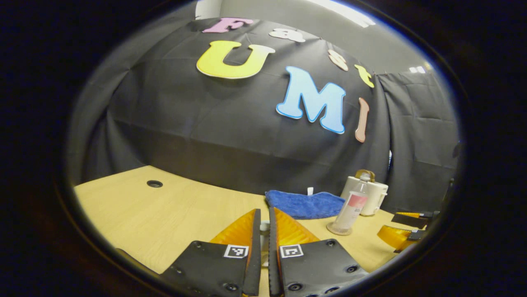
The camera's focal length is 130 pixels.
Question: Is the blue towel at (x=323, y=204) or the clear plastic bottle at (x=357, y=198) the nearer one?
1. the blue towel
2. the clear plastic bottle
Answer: 2

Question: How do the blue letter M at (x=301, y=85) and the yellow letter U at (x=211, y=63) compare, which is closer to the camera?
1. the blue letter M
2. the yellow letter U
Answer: 2

